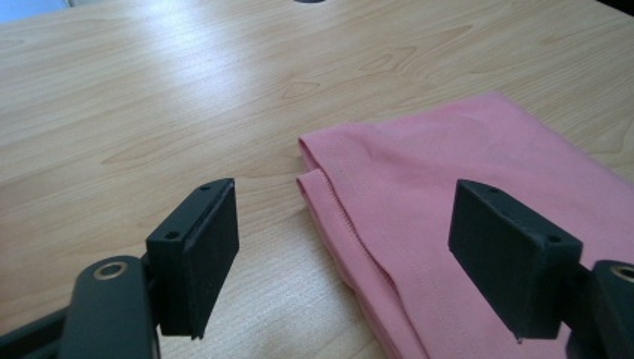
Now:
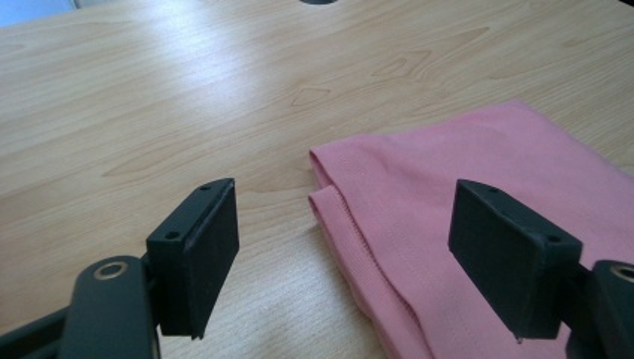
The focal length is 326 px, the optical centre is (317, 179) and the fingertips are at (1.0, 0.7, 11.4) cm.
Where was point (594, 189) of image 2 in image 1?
[561, 171]
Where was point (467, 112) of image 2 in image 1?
[448, 103]
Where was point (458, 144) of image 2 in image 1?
[438, 132]
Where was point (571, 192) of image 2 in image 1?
[541, 174]
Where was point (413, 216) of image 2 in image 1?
[395, 197]
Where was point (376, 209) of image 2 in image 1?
[360, 190]
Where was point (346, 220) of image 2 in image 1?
[331, 200]
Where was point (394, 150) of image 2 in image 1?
[377, 137]
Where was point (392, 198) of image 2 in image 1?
[375, 180]
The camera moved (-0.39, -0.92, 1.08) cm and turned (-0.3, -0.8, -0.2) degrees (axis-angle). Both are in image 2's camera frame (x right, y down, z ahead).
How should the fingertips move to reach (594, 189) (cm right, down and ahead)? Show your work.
Match in image 1: (561, 171)
Lens distortion: small
Without the rotation = (561, 171) rotated by (0.3, 0.8, 0.2) degrees = (568, 170)
Parallax in x = 568 - 594 = -26 px
Pixels from centre = 568 - 317 = 251 px
Depth = (focal length * move right - pixels from centre * move ahead) / parallax = (326 * (-0.39) - 251 * 1.08) / (-26) = (-127.14 - 271.08) / (-26) = -398.22 / (-26) = 15.3 cm
Right of the camera ≈ 13.2 cm
Down from the camera ≈ 0.5 cm
Offset = (right, down, depth) - fingertips = (13.2, 0.5, 15.3) - (1.0, 0.7, 11.4) = (12.2, -0.2, 3.9) cm
Between the fingers? no
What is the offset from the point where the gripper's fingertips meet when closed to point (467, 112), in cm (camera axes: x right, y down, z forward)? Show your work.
Match in image 1: (448, 103)
Lens distortion: small
Without the rotation = (448, 103) rotated by (0.3, 0.8, 0.2) degrees = (454, 101)
Parallax in x = 454 - 467 = -13 px
Pixels from centre = 454 - 317 = 137 px
Depth = (focal length * move right - pixels from centre * move ahead) / parallax = (326 * (-0.39) - 137 * 1.08) / (-13) = (-127.14 - 147.96) / (-13) = -275.1 / (-13) = 21.2 cm
Right of the camera = (x - centre x) * depth / focal length = (467 - 317) * 21.2 / 326 = 9.8 cm
Down from the camera = (y - centre y) * depth / focal length = (112 - 179) * 21.2 / 326 = -4.4 cm
Offset = (right, down, depth) - fingertips = (9.8, -4.4, 21.2) - (1.0, 0.7, 11.4) = (8.8, -5.1, 9.8) cm
Between the fingers? no
